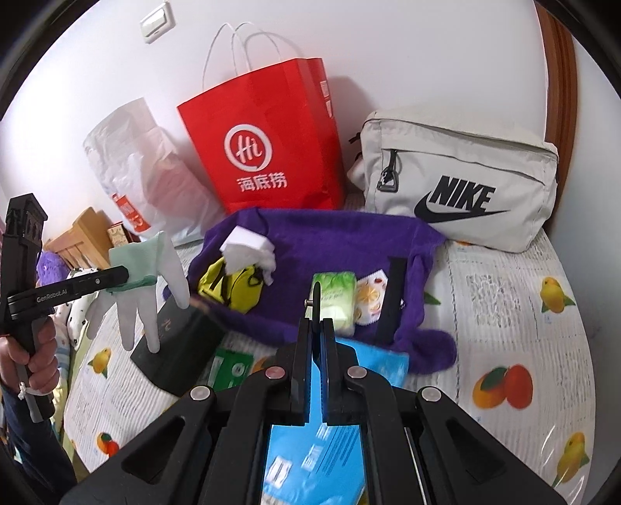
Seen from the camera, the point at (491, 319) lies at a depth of 0.228 m.
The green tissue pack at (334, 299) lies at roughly 0.261 m from the camera.
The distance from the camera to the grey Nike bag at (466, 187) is 0.263 m.
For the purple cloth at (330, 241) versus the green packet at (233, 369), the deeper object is the purple cloth.
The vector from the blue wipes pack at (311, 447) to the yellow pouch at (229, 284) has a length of 0.246 m.
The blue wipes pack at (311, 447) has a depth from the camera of 0.141 m.
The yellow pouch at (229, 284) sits 0.326 m from the camera.
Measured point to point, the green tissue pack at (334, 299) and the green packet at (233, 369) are 0.150 m apart.
